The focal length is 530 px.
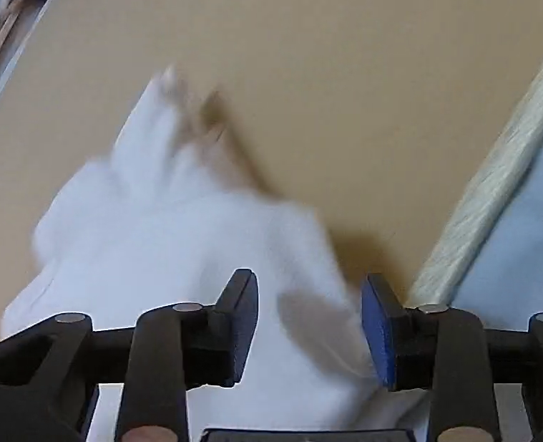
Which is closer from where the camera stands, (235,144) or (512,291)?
(512,291)

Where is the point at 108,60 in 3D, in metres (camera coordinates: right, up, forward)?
(-0.212, 0.200, 0.655)

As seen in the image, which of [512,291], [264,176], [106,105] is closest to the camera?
[512,291]

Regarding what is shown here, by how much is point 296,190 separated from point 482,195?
11.0 centimetres

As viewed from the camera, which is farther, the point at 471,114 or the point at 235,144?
the point at 235,144

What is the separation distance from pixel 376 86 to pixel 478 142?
73mm

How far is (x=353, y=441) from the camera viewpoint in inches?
2.48

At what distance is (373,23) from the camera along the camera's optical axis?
0.276 metres

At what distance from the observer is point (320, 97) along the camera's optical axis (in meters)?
0.288

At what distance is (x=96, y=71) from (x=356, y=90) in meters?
0.515

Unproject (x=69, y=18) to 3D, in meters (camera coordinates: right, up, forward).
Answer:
(-0.426, 0.407, 1.020)

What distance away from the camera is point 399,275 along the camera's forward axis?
21.0cm

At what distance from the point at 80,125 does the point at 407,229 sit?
1.725ft

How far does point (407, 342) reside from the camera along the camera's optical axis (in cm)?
10.0

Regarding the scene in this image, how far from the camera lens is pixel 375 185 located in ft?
0.775

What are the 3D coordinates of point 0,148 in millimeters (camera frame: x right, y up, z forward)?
(-601, 144, 1089)

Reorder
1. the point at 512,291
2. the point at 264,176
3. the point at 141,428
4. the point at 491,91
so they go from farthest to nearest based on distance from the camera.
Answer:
the point at 264,176, the point at 491,91, the point at 512,291, the point at 141,428

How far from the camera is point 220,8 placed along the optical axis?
17.32 inches

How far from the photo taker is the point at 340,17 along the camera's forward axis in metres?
0.301

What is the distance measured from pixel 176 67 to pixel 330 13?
0.648ft

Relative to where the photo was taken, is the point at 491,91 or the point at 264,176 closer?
the point at 491,91

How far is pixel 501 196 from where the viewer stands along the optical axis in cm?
18.2

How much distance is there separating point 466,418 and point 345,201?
0.185 meters
